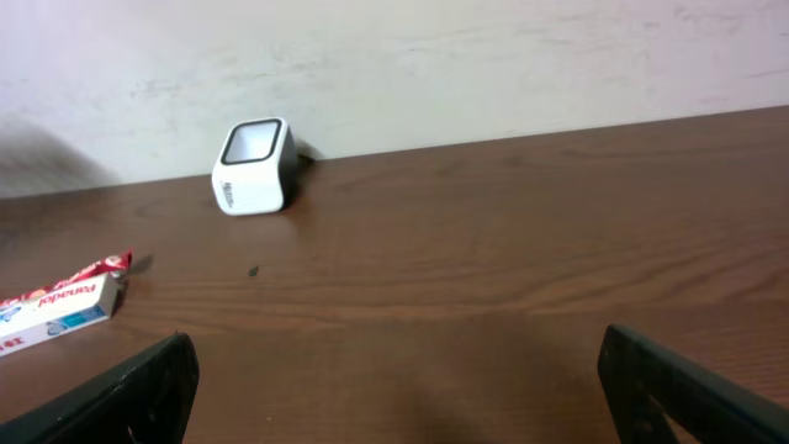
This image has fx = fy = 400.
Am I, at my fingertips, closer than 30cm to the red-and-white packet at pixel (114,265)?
no
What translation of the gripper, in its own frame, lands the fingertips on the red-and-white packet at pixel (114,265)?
left by 29.7cm, down by 14.8cm, forward by 29.0cm
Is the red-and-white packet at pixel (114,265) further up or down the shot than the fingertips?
up
